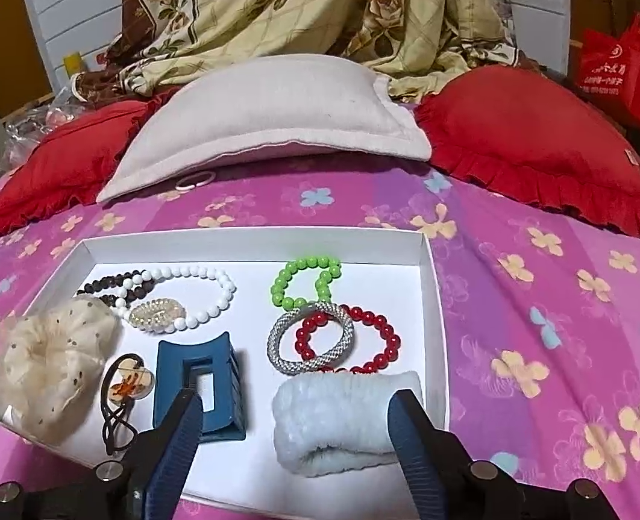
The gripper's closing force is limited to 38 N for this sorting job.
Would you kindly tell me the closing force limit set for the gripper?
38 N
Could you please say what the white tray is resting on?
A pink and purple flowered bed cover
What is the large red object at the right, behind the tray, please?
A red pillow with a ruffled edge
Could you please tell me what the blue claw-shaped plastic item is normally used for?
It is normally used for holding hair in place.
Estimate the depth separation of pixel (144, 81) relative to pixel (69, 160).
31.7 cm behind.
